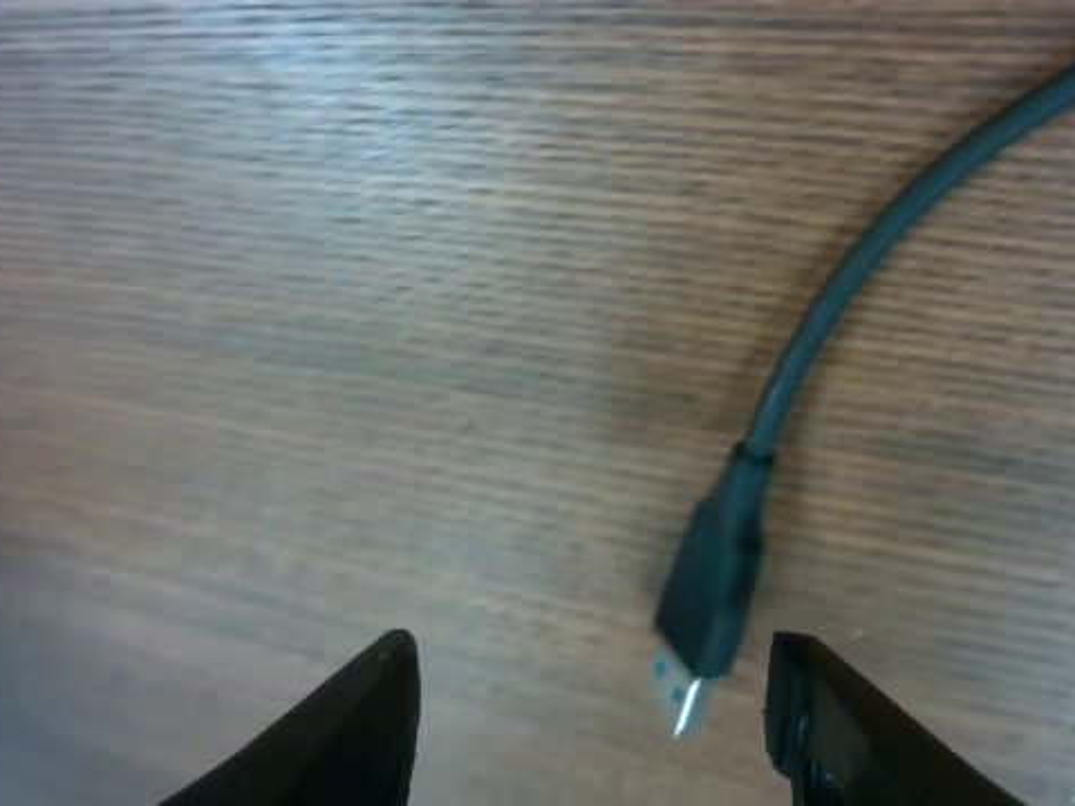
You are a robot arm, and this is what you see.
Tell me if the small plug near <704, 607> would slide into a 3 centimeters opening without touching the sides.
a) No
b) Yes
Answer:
b) Yes
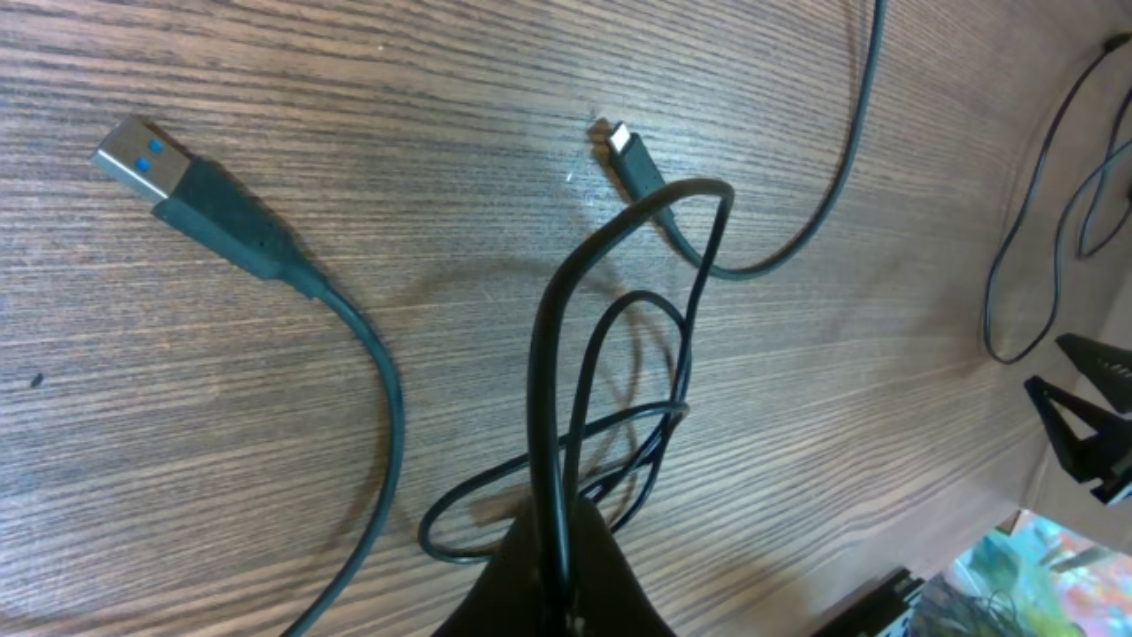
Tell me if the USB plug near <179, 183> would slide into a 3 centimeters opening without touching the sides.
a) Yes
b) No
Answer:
a) Yes
